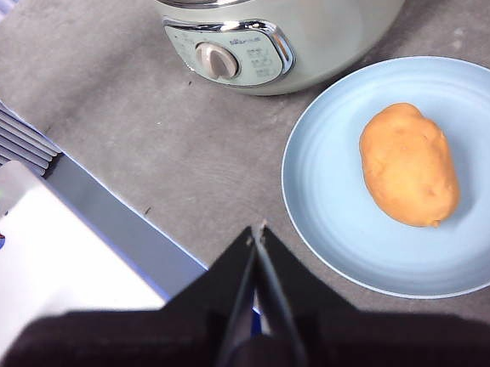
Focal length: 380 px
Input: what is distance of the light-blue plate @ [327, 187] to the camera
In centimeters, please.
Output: around 33.2 cm
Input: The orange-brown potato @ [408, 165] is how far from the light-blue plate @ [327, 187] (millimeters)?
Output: around 87 mm
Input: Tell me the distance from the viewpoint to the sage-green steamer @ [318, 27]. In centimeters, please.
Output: around 30.5 cm
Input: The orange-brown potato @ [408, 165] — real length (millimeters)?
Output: around 92 mm
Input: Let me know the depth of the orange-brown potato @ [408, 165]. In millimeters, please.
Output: around 258 mm
